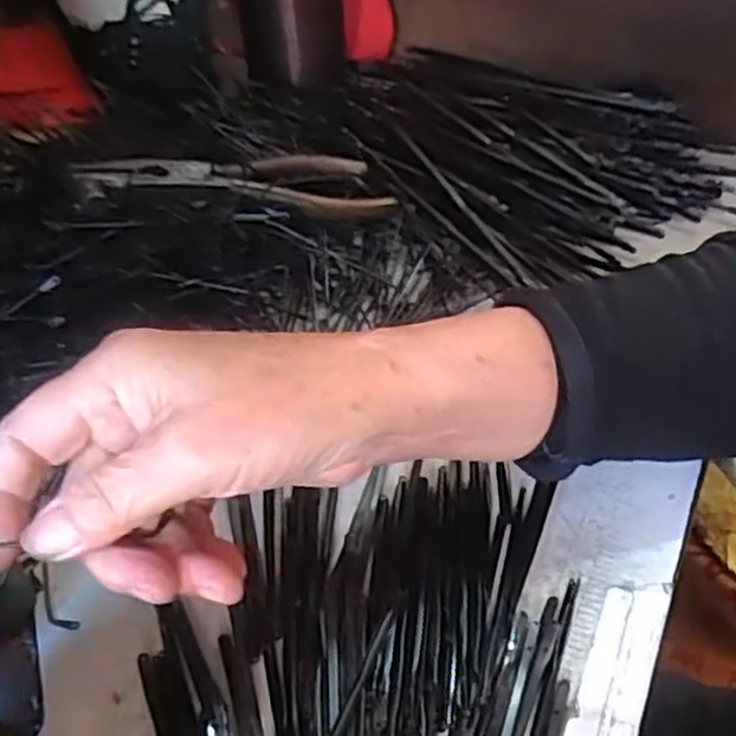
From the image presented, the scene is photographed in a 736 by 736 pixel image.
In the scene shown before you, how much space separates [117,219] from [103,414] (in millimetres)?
170

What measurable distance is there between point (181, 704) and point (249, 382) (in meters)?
0.11

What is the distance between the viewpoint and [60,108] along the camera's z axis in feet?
1.85

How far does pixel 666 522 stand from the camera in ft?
1.04

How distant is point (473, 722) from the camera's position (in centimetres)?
25.2

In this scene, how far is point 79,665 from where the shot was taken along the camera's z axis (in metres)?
0.28

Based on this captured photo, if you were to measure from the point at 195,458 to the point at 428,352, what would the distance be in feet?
0.26

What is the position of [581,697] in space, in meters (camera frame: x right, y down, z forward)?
(0.072, 0.111, 0.260)

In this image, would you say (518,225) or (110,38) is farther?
(110,38)

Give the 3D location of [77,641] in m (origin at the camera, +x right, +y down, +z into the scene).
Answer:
(-0.102, 0.099, 0.291)

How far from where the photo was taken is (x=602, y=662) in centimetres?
27.1

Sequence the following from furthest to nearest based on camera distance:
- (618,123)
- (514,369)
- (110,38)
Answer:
(110,38) > (618,123) > (514,369)

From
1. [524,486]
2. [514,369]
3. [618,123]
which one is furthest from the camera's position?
[618,123]

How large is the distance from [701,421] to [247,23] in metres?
0.39

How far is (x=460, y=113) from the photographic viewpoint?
518 mm

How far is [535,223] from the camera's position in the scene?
0.45 metres

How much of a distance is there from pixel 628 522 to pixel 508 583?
0.06 meters

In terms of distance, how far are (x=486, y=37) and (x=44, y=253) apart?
0.35m

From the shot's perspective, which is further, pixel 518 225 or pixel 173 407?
pixel 518 225

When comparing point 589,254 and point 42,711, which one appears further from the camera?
point 589,254

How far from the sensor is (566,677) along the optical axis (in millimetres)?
268

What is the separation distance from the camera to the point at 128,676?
279 millimetres

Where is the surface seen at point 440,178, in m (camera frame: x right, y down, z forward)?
(0.043, -0.103, 0.485)
